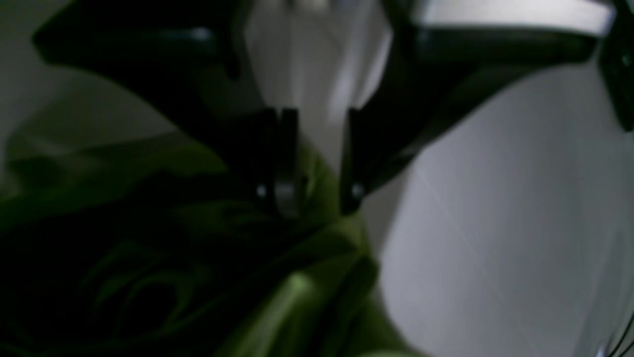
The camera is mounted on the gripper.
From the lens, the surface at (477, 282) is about 0.22 m away.
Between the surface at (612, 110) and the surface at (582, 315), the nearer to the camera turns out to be the surface at (582, 315).
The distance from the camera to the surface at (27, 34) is 0.11 m.
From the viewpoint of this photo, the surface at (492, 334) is 0.22 m away.
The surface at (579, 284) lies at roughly 0.29 m from the camera.
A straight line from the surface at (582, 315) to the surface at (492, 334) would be 0.18 m long.
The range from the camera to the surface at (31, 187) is 0.11 m.
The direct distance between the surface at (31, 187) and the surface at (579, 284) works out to 0.46 m.
